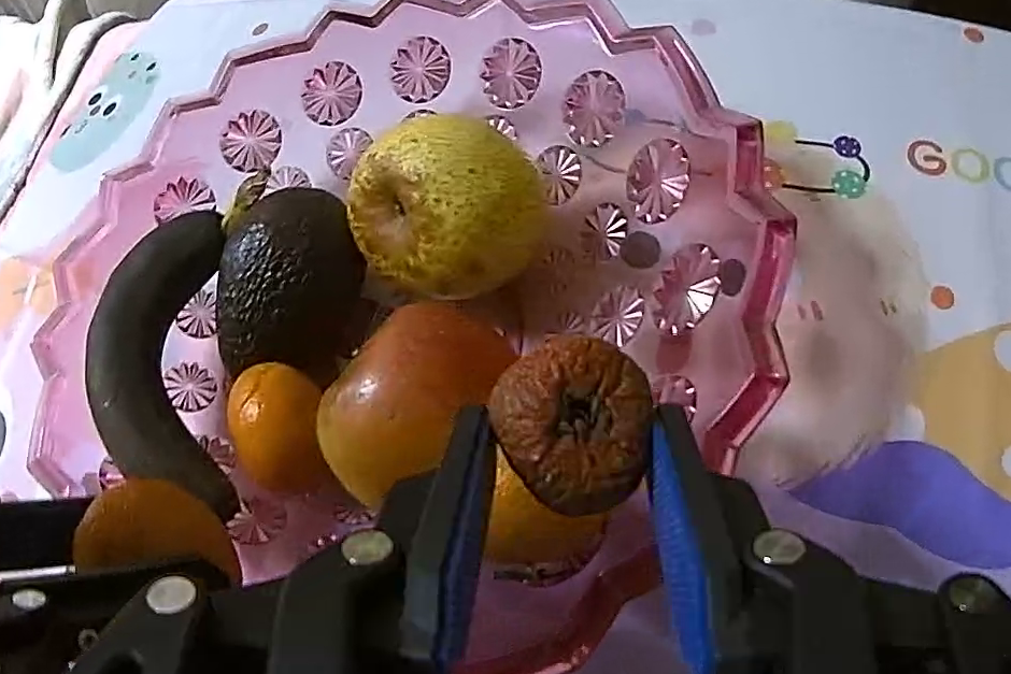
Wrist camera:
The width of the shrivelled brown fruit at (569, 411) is 1.1 inches.
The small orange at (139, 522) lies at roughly 4.8 inches from the camera.
